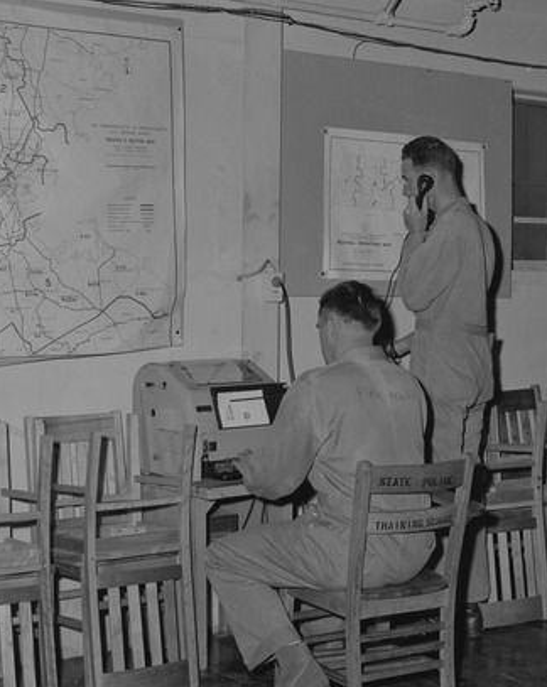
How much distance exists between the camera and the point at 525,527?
5.18 metres

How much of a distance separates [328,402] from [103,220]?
1.55 metres

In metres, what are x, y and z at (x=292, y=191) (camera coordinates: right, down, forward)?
(0.09, -0.70, 5.56)

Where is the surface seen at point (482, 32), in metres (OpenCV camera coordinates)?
(1.08, -1.61, 6.25)

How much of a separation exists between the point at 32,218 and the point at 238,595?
173 cm

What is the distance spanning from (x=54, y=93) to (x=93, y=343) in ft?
3.29

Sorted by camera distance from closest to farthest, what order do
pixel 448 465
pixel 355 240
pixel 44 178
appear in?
pixel 448 465
pixel 44 178
pixel 355 240

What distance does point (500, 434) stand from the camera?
621 cm

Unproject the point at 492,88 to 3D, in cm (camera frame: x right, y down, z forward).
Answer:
(115, -134, 631)

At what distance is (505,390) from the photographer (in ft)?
21.0

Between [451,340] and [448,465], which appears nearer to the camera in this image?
[448,465]

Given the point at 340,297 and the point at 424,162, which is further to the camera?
the point at 424,162

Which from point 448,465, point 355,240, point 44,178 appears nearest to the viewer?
point 448,465

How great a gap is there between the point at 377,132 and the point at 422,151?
1.04m

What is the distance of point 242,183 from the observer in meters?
5.38

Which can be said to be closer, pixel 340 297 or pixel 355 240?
pixel 340 297

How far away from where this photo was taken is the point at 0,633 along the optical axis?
13.3 feet

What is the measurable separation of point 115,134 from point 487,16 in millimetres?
2357

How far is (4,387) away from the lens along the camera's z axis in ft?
15.6

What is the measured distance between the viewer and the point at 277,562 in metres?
3.94

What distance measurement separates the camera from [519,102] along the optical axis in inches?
257

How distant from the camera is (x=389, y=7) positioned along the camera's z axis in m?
5.79

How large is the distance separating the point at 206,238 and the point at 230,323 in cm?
39
